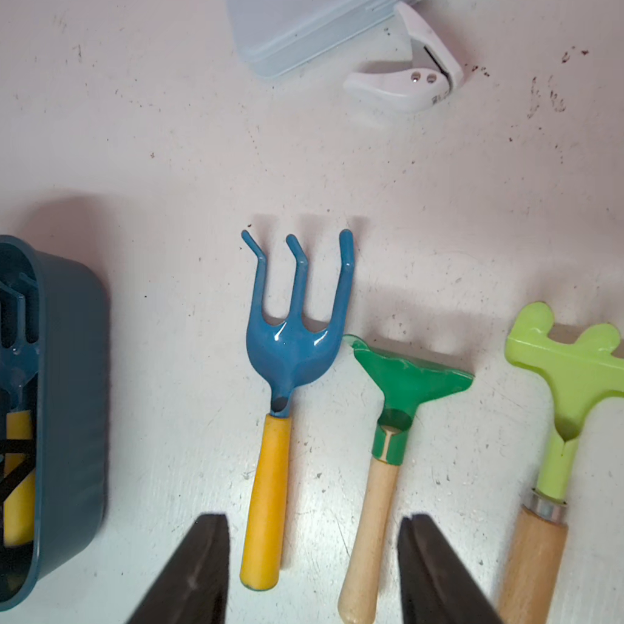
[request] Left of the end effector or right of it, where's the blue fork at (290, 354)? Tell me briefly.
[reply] Looks like left.
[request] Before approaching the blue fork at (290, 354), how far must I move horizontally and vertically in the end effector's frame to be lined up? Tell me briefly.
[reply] Move the gripper 0.023 m left and 0.058 m down.
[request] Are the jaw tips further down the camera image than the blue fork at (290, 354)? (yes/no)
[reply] Yes.
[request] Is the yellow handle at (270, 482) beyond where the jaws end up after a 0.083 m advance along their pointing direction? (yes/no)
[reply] Yes
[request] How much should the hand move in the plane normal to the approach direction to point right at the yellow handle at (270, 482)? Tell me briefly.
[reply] Move the gripper 0.034 m left and 0.123 m down.
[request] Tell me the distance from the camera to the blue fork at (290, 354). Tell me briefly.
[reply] The camera is 0.269 m from the blue fork at (290, 354).
